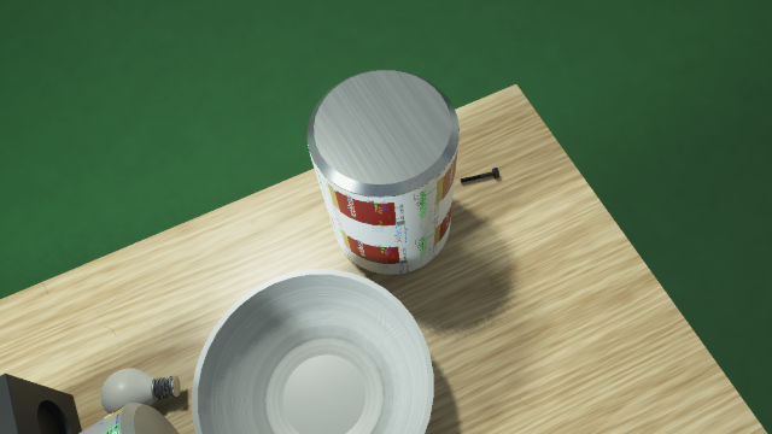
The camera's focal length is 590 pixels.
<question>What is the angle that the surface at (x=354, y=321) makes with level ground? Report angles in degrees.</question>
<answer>47°.</answer>
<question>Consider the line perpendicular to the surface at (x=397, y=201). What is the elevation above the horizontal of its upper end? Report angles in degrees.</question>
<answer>0°.</answer>
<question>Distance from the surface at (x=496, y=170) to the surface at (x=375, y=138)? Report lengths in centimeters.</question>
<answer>13.2 centimetres.</answer>
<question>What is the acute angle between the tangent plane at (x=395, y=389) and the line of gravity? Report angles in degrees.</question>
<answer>48°.</answer>
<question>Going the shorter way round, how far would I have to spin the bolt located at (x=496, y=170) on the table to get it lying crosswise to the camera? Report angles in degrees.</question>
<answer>12°.</answer>
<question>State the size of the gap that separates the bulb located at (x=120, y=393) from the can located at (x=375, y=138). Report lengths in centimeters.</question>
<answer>11.9 centimetres.</answer>
